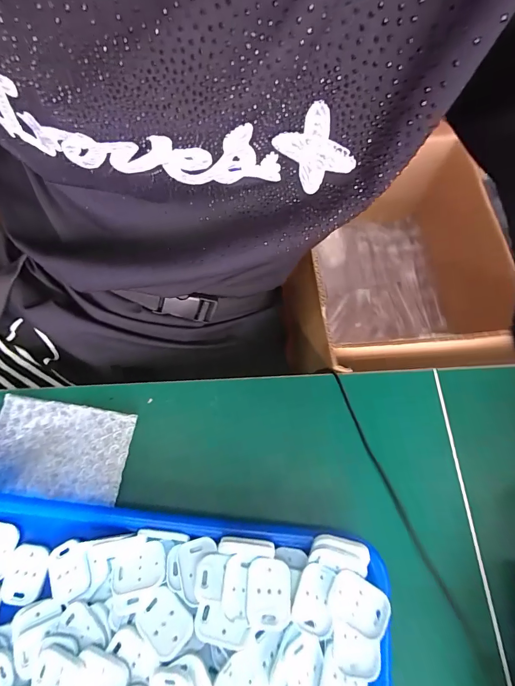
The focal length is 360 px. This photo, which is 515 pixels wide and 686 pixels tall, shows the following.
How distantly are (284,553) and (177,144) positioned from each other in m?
0.277

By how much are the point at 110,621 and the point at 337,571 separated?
0.163m

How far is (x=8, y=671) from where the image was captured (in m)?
0.246

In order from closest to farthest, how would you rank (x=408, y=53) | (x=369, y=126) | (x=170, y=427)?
(x=408, y=53), (x=369, y=126), (x=170, y=427)

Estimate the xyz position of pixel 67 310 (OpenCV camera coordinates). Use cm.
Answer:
(-18.2, -3.1, 34.5)

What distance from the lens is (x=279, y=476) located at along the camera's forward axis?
1.053ft

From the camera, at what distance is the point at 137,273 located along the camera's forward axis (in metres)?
0.290

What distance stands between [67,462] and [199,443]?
0.374 ft

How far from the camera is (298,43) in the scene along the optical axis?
0.122 metres

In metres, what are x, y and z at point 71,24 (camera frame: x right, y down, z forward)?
(-0.065, -0.111, 0.125)

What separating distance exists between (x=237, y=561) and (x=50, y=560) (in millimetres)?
149

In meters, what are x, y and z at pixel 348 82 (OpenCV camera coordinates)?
(0.035, -0.100, 0.137)

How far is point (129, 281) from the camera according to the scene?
0.966 ft

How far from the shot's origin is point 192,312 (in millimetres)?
347

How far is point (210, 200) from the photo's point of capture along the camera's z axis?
23.2cm

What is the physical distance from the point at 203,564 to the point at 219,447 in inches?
3.86

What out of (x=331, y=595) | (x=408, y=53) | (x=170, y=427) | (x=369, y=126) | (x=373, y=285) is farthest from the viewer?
(x=373, y=285)

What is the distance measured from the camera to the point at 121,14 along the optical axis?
12.3cm

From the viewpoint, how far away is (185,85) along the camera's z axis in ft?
0.477

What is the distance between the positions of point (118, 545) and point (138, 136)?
0.277m

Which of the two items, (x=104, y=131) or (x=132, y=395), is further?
(x=132, y=395)

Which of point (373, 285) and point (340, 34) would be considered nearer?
point (340, 34)

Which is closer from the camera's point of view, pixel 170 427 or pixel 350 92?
pixel 350 92
